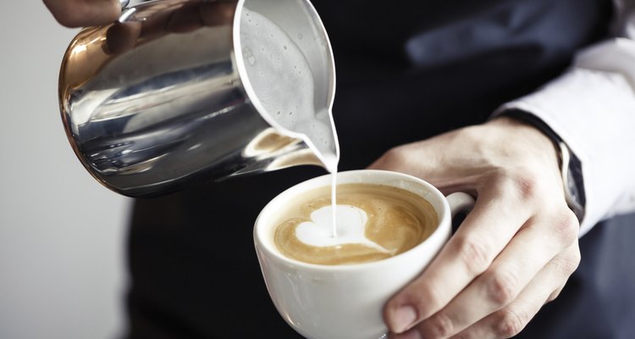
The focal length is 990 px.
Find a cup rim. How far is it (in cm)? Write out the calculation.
Position in the image: (351, 266)
Edges: (253, 232), (448, 210)
Size in pixels = √((448 - 253)² + (232 - 210)²) = 196 px
Real size ≈ 9.4 cm
Distance = focal length × real size / size in pixels = 990 × 9.4 / 196 = 47.5 cm
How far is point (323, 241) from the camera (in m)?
0.489
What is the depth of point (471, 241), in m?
0.454
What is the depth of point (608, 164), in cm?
59.7
